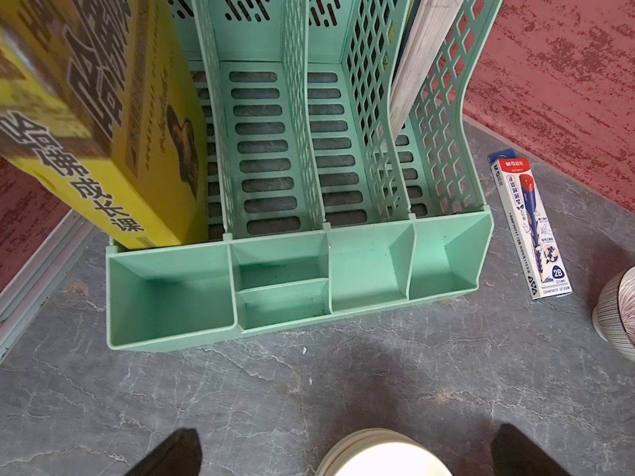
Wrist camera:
Tell me how far into the scene the yellow book at column 55, row 117 sits, measured from the camera.
Options: 164 mm | 79 mm | 114 mm | 235 mm
114 mm

is the gripper right of the yellow book at column 55, row 117
Options: No | Yes
Yes

gripper cam: up or down to line up with the yellow book at column 55, row 117?
Options: up | down
up

